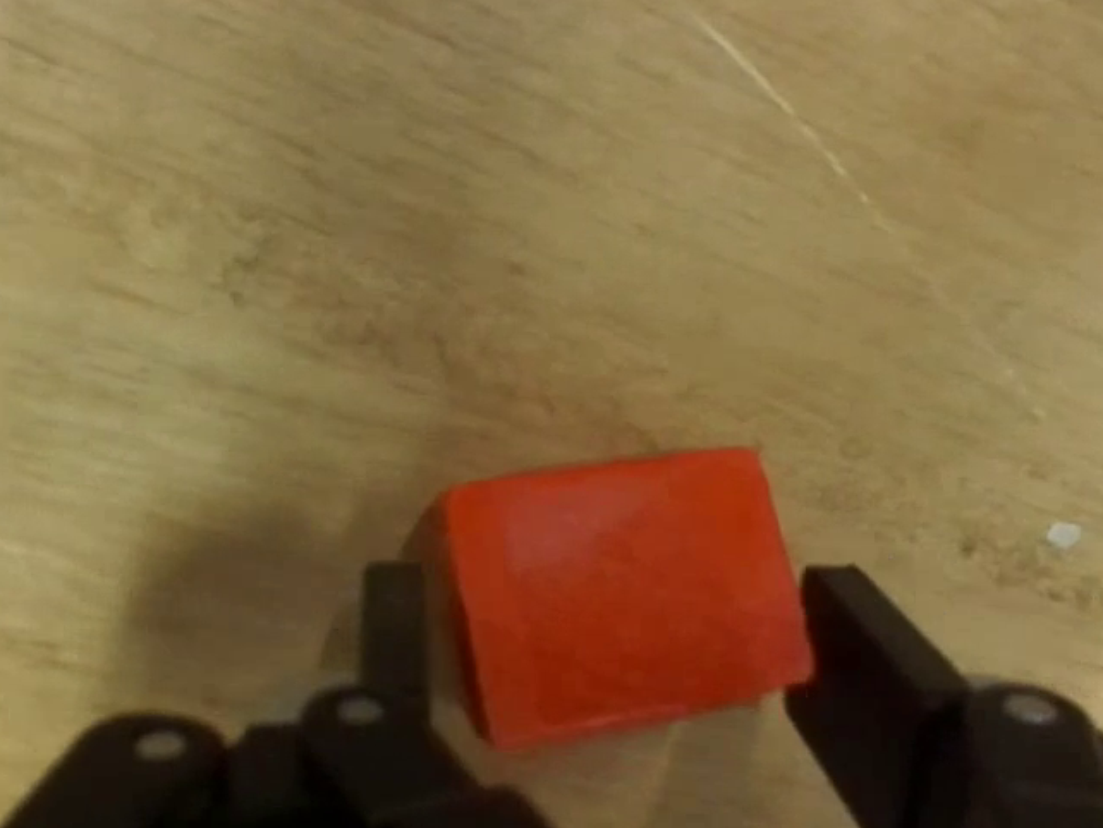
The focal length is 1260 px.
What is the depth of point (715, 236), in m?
0.168
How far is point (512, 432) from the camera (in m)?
0.173
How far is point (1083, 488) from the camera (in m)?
0.179
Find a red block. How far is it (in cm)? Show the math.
Position in the image: (626, 596)
Opposite edges: (450, 626), (789, 556)
Size in pixels = sqrt((789 - 450)**2 + (626 - 556)**2) = 346 px
True size ~ 4.3 cm
Depth = focal length * true size / size in pixels = 1260 * 4.3 / 346 = 15.7 cm
